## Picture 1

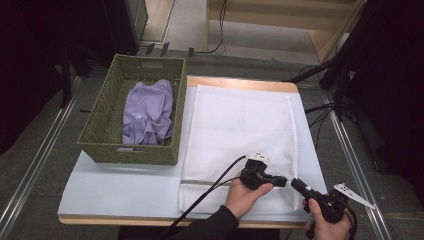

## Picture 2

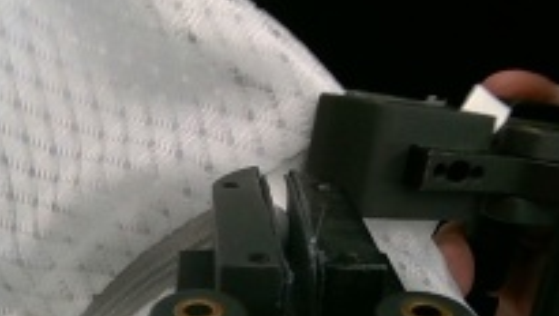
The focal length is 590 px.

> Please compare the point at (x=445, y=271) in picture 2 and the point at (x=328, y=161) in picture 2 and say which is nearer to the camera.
The point at (x=328, y=161) in picture 2.
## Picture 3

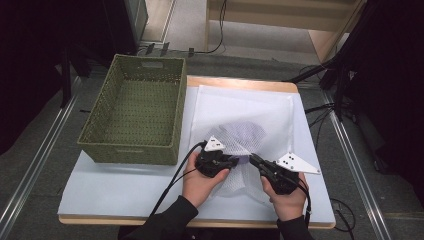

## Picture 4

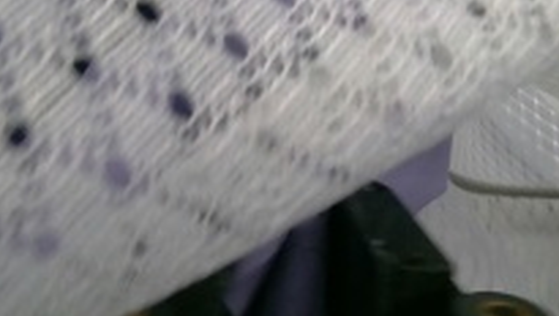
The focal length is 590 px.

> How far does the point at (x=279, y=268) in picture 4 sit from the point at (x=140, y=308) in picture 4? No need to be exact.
Approx. 1 inch.
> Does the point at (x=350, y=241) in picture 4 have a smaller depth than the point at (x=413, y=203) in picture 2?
Yes.
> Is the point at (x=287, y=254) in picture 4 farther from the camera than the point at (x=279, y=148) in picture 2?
No.
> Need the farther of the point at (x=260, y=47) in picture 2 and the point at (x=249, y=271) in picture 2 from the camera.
The point at (x=260, y=47) in picture 2.
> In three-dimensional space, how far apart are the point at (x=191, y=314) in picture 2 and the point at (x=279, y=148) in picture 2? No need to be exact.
Approx. 3 inches.
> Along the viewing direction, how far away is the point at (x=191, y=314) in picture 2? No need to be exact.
Approx. 3 inches.
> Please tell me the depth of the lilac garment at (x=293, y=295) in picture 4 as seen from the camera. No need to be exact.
Approx. 4 inches.
